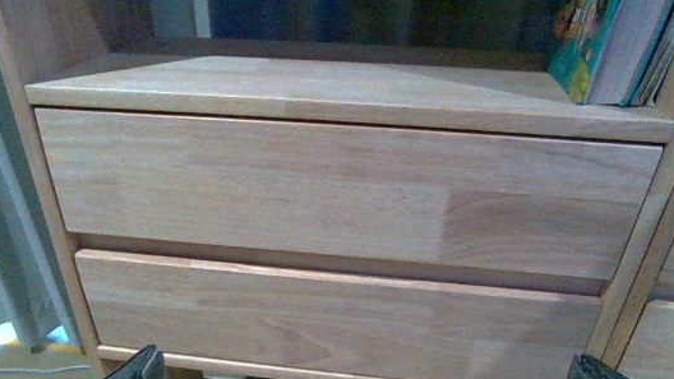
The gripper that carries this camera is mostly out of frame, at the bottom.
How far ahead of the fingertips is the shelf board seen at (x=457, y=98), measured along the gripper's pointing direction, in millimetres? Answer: roughly 369 millimetres
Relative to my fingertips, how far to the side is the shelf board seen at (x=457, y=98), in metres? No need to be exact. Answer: right by 0.11 metres
